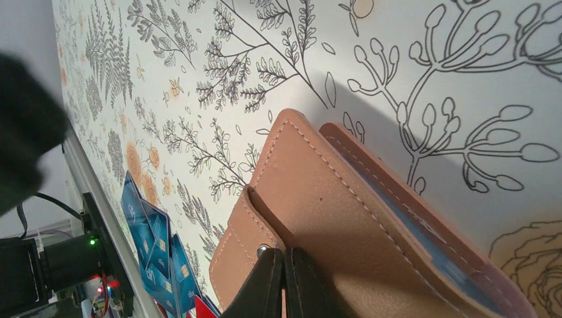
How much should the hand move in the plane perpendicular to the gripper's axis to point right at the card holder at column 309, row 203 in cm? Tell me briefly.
Move 0.6cm to the right and 2.4cm up.
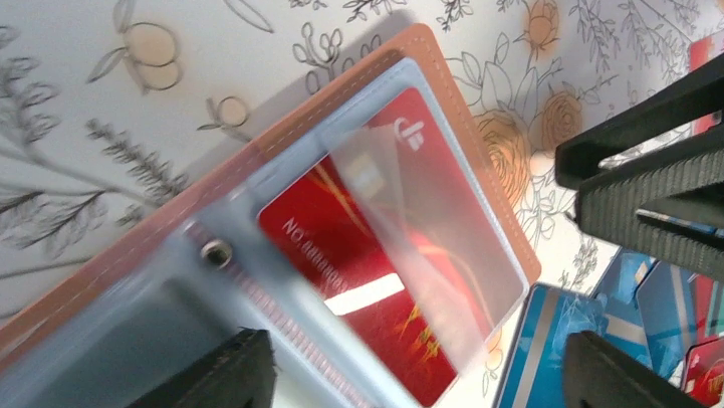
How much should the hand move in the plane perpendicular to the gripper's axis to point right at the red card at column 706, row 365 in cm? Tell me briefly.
Move 20.4cm to the right and 16.4cm down.
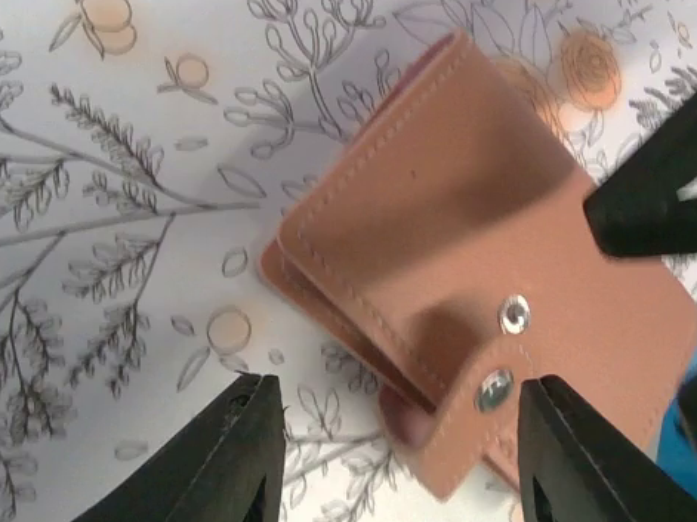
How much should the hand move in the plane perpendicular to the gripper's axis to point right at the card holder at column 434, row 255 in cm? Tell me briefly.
Move 0.6cm to the right and 0.0cm up.
